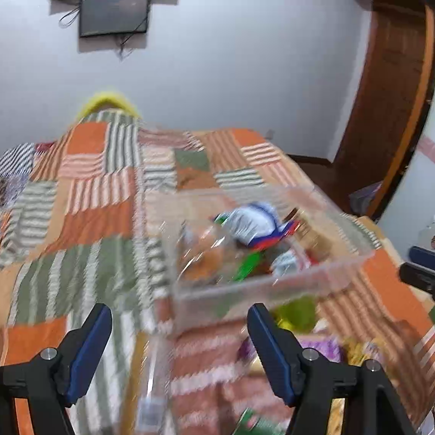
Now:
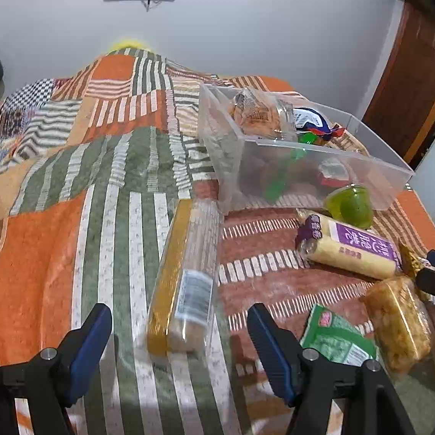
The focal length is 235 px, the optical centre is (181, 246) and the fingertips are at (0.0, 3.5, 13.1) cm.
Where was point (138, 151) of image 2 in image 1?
[105, 270]
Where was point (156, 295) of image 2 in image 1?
[124, 408]
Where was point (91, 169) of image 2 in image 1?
[68, 289]
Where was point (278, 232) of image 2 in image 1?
[222, 348]
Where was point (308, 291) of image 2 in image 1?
[243, 397]
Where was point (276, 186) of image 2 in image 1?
[222, 308]
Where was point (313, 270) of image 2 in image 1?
[248, 380]
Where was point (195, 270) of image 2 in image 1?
[149, 396]
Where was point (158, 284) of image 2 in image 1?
[125, 403]
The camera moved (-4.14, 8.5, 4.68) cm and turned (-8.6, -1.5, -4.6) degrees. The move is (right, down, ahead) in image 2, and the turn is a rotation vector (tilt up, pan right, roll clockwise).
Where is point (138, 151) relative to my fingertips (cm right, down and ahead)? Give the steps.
Same point in image 1: (105, 270)
Lens distortion: too large to triangulate
Estimated depth ≈ 24.4 cm
Right of the camera ≈ -4.9 cm
Down from the camera ≈ -10.6 cm
From the fingertips = (right, down, depth) - fingertips = (-4.9, -10.6, 24.4) - (0.0, 3.5, 13.1) = (-4.9, -14.1, 11.3) cm
Is that point where the fingertips would close? no
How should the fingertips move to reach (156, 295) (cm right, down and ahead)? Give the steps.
Same point in image 1: (124, 408)
Lens distortion: too large to triangulate
Estimated depth ≈ 14.0 cm
Right of the camera = (x - centre x) · depth / focal length = (156 - 181) · 14.0 / 235 = -1.5 cm
Down from the camera = (y - centre y) · depth / focal length = (295 - 246) · 14.0 / 235 = 2.9 cm
From the fingertips = (right, down, depth) - fingertips = (-1.5, 2.9, 14.0) - (0.0, 3.5, 13.1) = (-1.5, -0.6, 0.9) cm
Is that point where the fingertips would close? maybe
